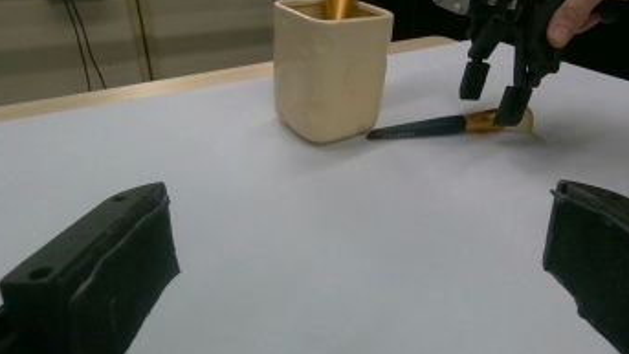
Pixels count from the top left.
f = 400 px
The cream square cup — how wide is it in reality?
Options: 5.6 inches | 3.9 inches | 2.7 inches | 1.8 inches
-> 3.9 inches
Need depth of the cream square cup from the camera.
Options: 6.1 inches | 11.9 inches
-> 11.9 inches
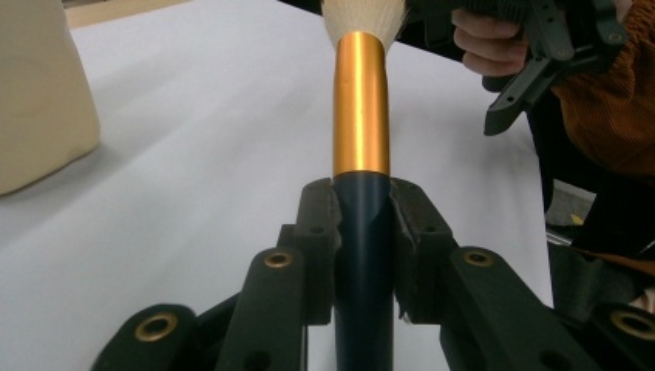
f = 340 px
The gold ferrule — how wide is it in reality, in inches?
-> 0.5 inches
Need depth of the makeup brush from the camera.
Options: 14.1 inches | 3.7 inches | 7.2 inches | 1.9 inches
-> 3.7 inches
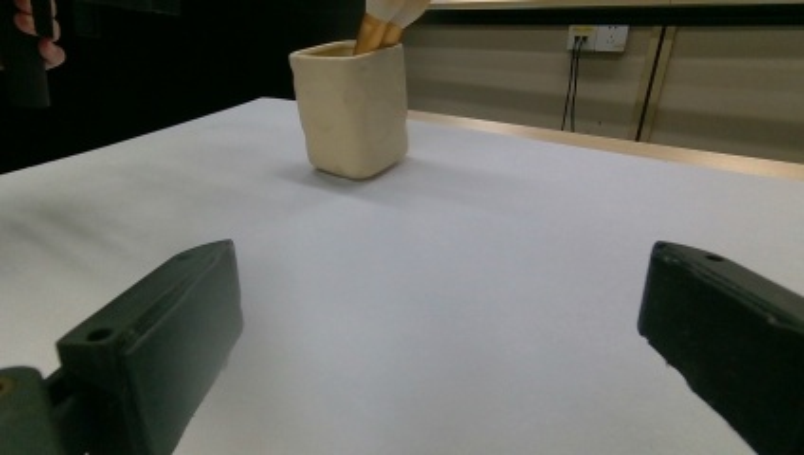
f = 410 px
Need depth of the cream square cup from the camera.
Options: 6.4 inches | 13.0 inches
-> 13.0 inches
